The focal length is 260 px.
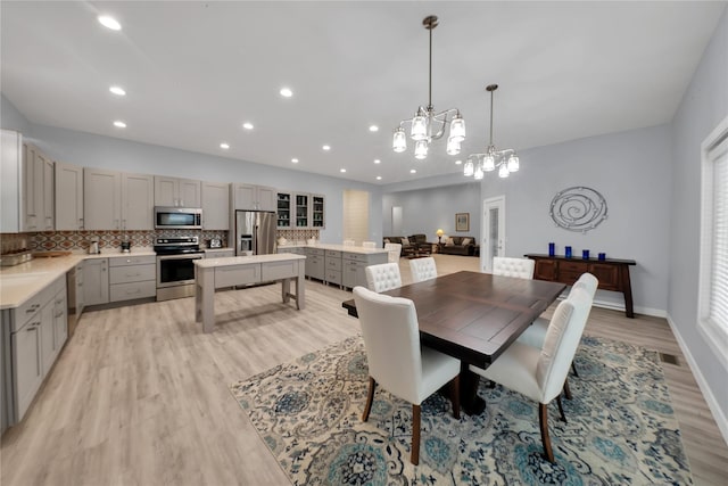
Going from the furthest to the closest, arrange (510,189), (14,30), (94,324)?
(510,189), (94,324), (14,30)

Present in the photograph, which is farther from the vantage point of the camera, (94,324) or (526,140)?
(526,140)

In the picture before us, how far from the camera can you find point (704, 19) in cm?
191

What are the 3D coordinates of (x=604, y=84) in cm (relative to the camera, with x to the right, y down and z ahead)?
(256, -168, 277)

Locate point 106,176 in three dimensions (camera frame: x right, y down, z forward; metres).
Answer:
(-4.19, -1.07, 4.24)

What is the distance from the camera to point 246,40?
213 cm

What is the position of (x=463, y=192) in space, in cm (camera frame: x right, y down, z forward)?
(462, -233, 1210)

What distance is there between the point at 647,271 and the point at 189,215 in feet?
25.8

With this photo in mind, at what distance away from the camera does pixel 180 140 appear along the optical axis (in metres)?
4.61

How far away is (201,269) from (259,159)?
3.44m

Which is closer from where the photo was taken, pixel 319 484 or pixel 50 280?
pixel 319 484

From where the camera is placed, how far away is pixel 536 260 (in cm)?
470

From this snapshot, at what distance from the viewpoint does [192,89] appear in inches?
113

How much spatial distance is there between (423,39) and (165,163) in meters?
5.14

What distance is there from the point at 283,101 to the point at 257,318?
9.67ft

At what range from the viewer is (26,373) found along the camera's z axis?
1799 millimetres

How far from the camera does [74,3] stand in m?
1.80

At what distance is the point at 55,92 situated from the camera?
2973 millimetres

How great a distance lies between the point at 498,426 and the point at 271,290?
462 centimetres

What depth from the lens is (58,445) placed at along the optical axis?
1.61m

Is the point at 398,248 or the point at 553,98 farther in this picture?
the point at 398,248

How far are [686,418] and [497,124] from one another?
363cm

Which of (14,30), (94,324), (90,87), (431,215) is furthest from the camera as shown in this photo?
(431,215)
